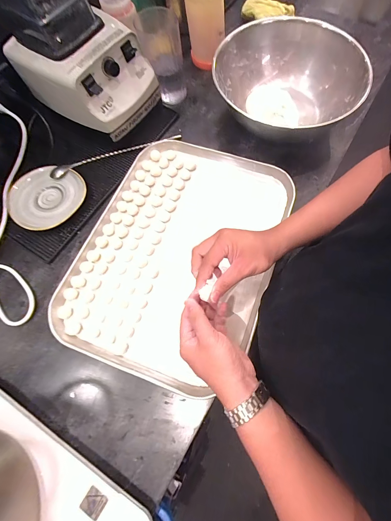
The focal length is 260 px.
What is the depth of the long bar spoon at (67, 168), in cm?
57.7
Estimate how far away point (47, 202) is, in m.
0.52
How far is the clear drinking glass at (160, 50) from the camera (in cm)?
59.4
